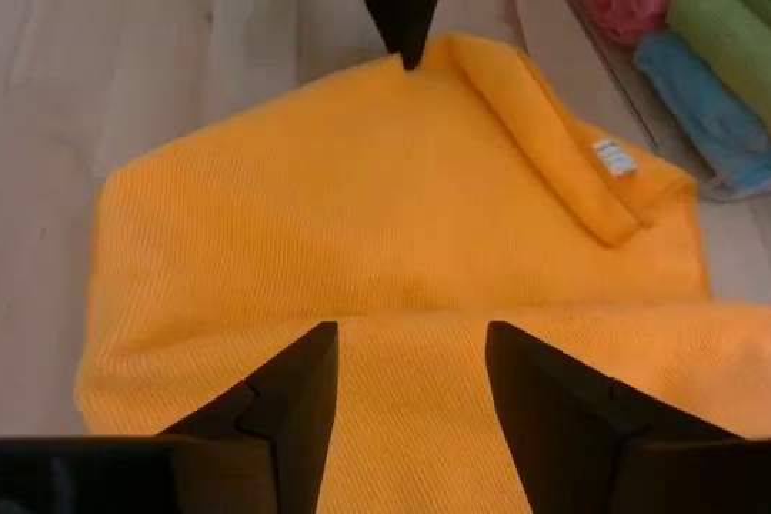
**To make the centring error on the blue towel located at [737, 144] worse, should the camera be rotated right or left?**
left

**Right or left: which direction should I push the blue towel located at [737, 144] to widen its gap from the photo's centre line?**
right

